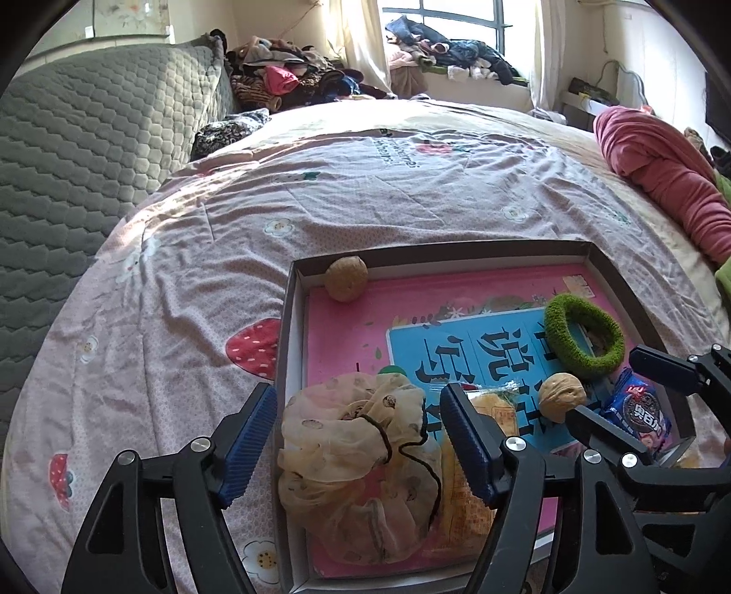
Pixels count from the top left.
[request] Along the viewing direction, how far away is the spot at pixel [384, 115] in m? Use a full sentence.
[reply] The distance from the camera to the spot at pixel [384, 115] is 0.767 meters.
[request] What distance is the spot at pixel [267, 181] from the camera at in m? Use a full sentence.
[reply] The z-distance from the camera to the spot at pixel [267, 181] is 0.391 meters.
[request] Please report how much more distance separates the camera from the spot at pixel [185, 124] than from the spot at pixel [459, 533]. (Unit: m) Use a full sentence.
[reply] Measured from the camera, the spot at pixel [185, 124] sits behind the spot at pixel [459, 533] by 0.563 meters.
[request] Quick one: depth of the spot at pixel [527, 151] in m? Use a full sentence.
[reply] In this image, the depth of the spot at pixel [527, 151] is roughly 0.474 meters.
